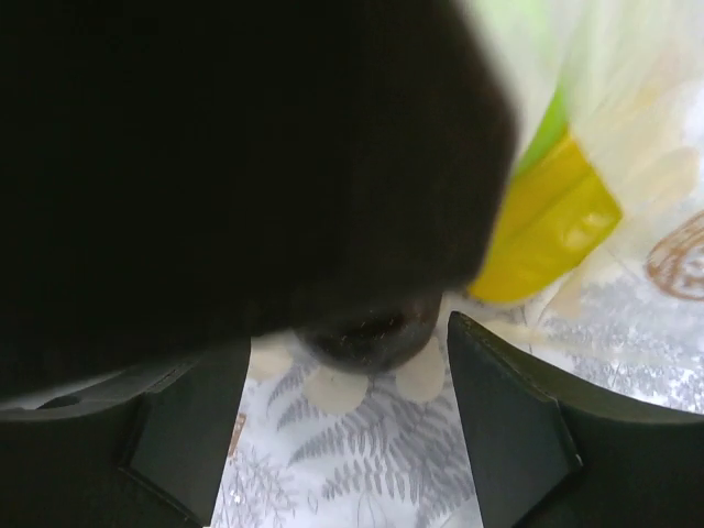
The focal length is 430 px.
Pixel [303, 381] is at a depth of 21.8 centimetres.
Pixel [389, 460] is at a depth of 19.3 centimetres.
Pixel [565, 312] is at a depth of 18.1 centimetres.
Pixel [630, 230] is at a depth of 17.9 centimetres.
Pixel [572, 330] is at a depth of 17.8 centimetres.
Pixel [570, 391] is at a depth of 8.3 centimetres.
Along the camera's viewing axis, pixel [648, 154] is 18.4 centimetres out.
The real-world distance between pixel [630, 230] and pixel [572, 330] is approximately 4.9 centimetres.
